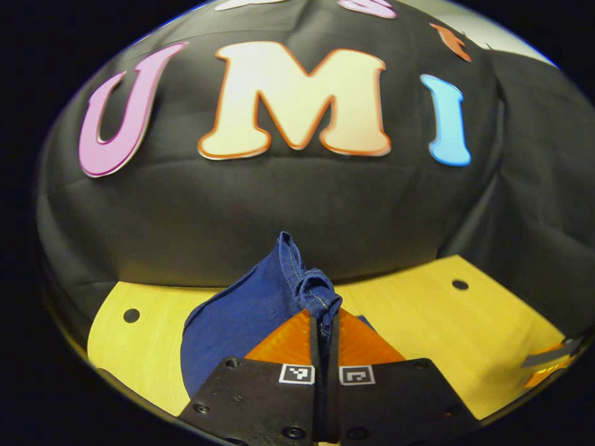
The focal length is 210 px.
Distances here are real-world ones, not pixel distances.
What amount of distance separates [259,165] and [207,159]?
9.0 cm

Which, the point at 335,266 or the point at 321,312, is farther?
the point at 335,266

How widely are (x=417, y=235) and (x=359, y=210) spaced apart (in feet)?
0.557

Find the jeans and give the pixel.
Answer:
(253,313)

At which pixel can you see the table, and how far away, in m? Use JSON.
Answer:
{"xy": [444, 332], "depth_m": 0.243}

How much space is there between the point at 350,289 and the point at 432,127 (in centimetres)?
44.9

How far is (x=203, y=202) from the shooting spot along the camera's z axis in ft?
1.086

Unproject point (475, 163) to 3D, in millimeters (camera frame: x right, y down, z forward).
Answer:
(446, -182, 351)

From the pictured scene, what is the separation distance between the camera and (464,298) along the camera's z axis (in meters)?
0.308

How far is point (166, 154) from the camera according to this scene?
0.284m

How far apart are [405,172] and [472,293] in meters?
0.361

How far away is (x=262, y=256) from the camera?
1.286 ft

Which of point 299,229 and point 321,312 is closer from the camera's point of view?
point 321,312

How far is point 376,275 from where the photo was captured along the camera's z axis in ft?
1.442

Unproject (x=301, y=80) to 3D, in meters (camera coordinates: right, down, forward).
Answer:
(-0.006, -0.279, 0.268)

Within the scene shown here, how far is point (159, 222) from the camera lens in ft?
1.104

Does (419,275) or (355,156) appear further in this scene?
(419,275)

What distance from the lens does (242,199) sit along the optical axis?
33.7 cm

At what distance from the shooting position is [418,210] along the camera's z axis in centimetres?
38.4
